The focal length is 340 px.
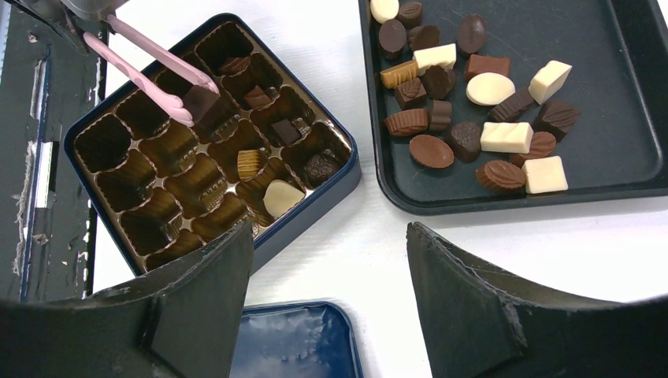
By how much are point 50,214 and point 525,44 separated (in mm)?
476

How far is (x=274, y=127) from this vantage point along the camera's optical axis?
0.943 feet

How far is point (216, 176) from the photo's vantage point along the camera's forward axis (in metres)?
0.305

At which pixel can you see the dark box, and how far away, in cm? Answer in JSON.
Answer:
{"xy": [315, 209], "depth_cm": 26.1}

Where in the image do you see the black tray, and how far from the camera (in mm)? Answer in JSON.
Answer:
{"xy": [622, 142], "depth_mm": 276}

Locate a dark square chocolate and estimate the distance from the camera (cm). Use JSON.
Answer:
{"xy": [203, 102], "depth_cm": 24.8}

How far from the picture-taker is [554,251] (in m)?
0.263

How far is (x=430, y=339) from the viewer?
11.3cm

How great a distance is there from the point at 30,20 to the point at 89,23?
24.8 centimetres

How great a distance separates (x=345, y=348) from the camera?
26.2 centimetres

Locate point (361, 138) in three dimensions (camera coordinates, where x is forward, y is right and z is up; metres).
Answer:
(0.306, 0.026, 0.046)

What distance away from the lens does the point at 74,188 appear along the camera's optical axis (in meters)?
0.331

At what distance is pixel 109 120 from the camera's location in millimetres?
291

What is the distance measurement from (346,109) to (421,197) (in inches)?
4.17

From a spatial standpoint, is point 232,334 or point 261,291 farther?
point 261,291

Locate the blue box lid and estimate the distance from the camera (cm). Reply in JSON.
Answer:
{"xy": [291, 342], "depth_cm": 26.8}

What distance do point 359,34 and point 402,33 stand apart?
4.7 cm

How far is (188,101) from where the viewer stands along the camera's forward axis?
0.247m

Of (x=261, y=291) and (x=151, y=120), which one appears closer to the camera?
(x=261, y=291)

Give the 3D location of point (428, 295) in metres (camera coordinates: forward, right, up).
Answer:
(0.115, 0.032, -0.036)
